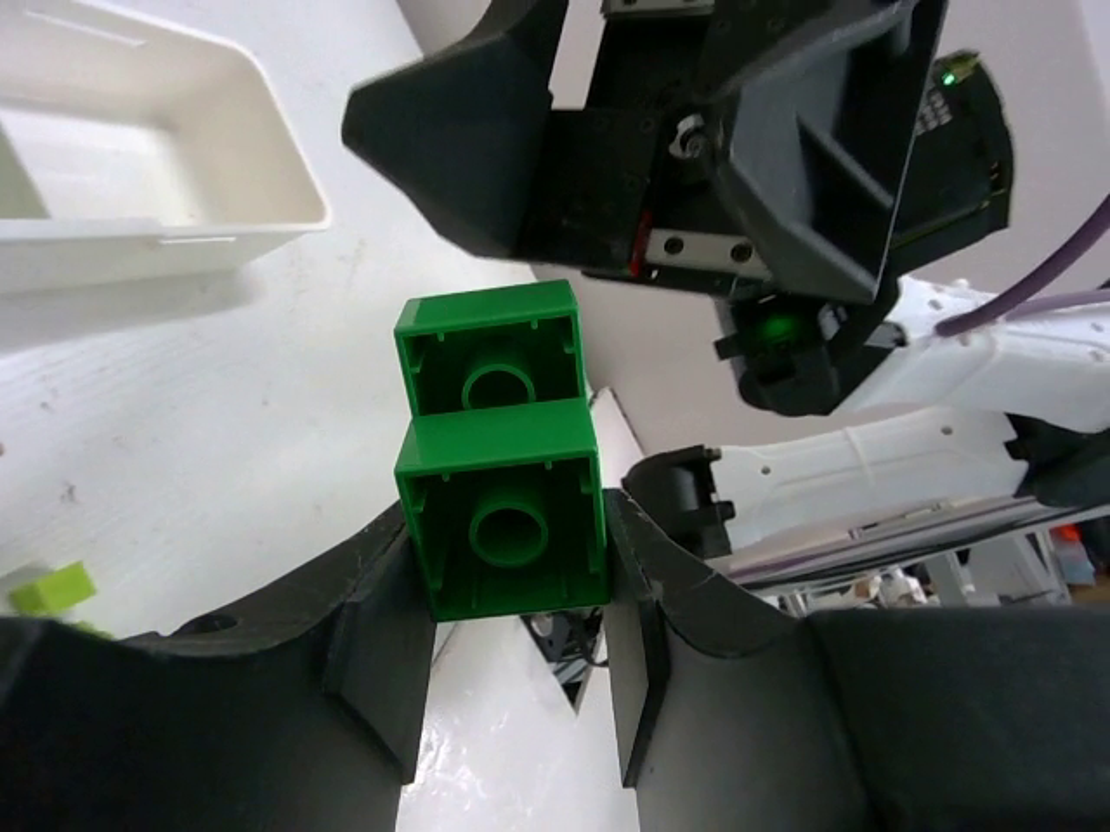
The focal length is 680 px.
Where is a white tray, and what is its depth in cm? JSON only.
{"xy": [151, 160], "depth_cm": 33.1}
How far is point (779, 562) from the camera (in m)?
0.79
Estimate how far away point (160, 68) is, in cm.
30.9
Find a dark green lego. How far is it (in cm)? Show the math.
Pixel: (472, 354)
Opposite edges: (477, 292), (513, 613)
Size in the image = sqrt((513 - 477)^2 + (613 - 292)^2) = 323 px
True size: about 6.0 cm
Depth = focal length * true size / size in the image = 680 * 6.0 / 323 = 12.6 cm
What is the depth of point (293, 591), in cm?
8.7
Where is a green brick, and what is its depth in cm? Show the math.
Pixel: (498, 484)
Opposite edges: (490, 409), (514, 612)
Size in the image = sqrt((514 - 490)^2 + (612 - 409)^2) = 204 px
True size: about 3.8 cm
Depth = focal length * true size / size in the image = 680 * 3.8 / 204 = 12.7 cm
